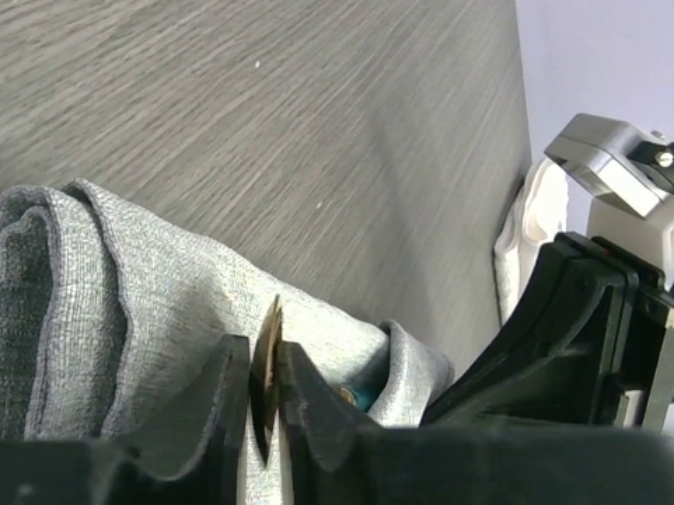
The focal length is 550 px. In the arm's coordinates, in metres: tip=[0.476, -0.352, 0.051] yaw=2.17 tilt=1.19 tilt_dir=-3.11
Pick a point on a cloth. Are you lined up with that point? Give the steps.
Cloth: pixel (94, 306)
Where the gripper would land, going straight down: (178, 341)
Offset right in the picture ~ -0.050 m
Offset up in the picture ~ 0.012 m
Picture right, in the arm's axes = (cos(yaw), sin(yaw)) = (cos(2.17), sin(2.17)) = (-0.564, 0.826)
Picture up, in the arm's axes = (-sin(yaw), cos(yaw)) = (-0.826, -0.564)
Move = offset right * picture right + offset up * picture up = -0.050 * (-0.564, 0.826) + 0.012 * (-0.826, -0.564) = (0.018, -0.048) m
Target = tip + move = (0.476, -0.352) + (0.018, -0.048) = (0.494, -0.400) m
Length of the move = sqrt(0.018**2 + (-0.048)**2) = 0.051 m
Lined up (within 0.02 m)? 0.051 >= 0.02, so no
